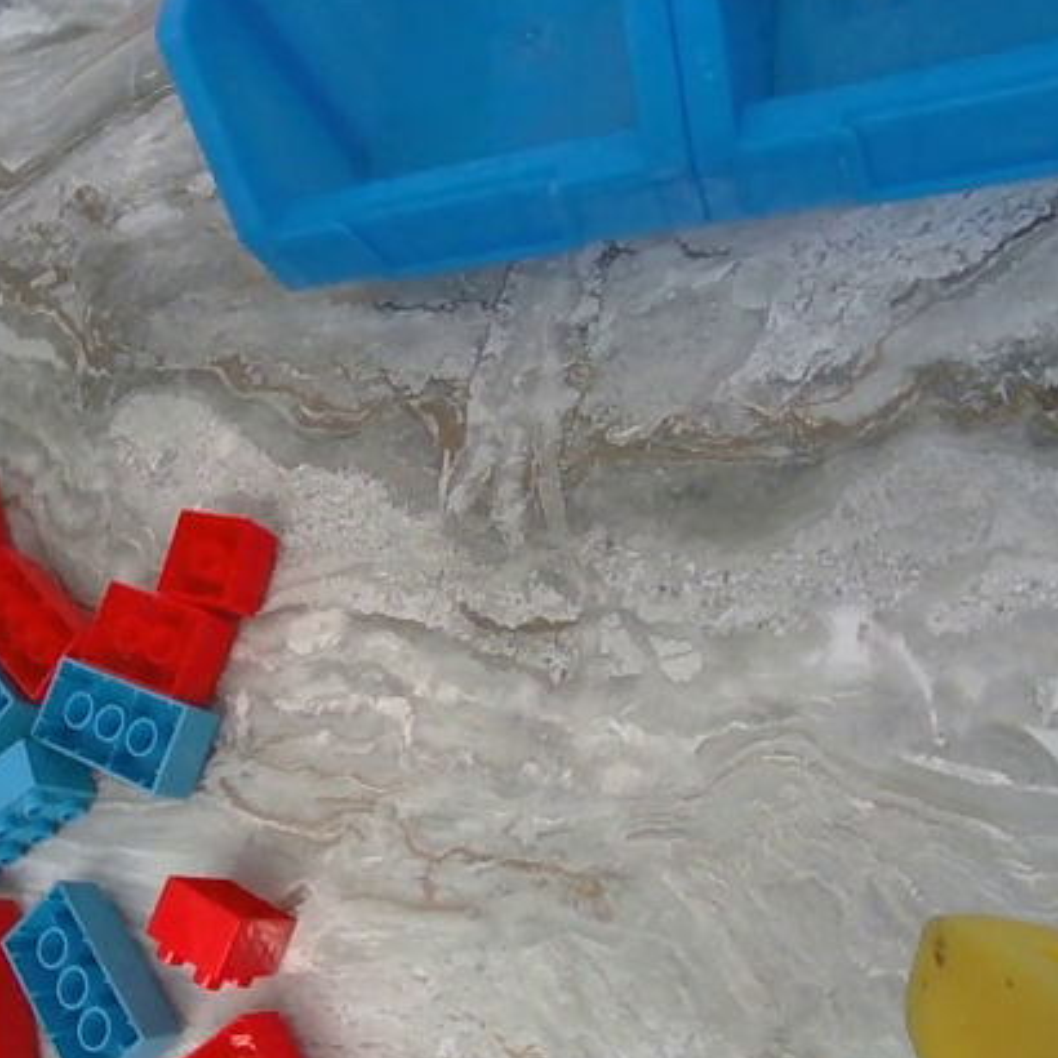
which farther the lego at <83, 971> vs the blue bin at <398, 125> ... The blue bin.
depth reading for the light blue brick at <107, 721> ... 356 millimetres.
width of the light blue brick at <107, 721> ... 30 millimetres.
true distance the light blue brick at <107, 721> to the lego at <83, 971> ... 83 millimetres.
